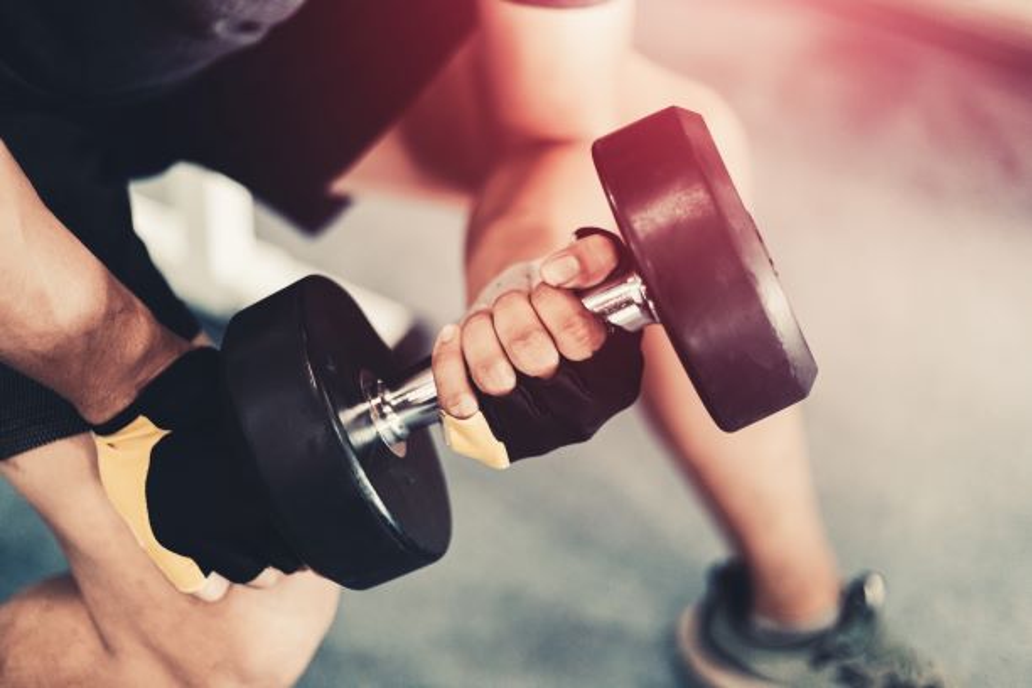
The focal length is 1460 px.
(1) Between the black rubber weight plate seen at <704, 267> and the weightlifting glove seen at <189, 479>, which is nearer the lens?
Solution: the black rubber weight plate
(2) How much distance separates the camera from the chrome dumbbell handle seen at <422, 392>, in millimeters?
Solution: 705 mm
(3) Held next to each other, which is bigger, the chrome dumbbell handle seen at <422, 392> or the black rubber weight plate seen at <704, 267>?
Solution: the chrome dumbbell handle
